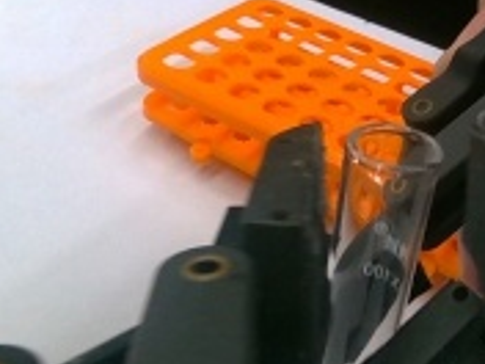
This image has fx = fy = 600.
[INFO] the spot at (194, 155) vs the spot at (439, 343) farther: the spot at (194, 155)
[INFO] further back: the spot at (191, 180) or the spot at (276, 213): the spot at (191, 180)
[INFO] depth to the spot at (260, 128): 0.300 metres
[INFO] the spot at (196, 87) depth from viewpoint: 0.321 metres
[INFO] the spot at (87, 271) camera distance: 0.285 metres
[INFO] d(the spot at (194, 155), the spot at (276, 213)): 0.253 metres
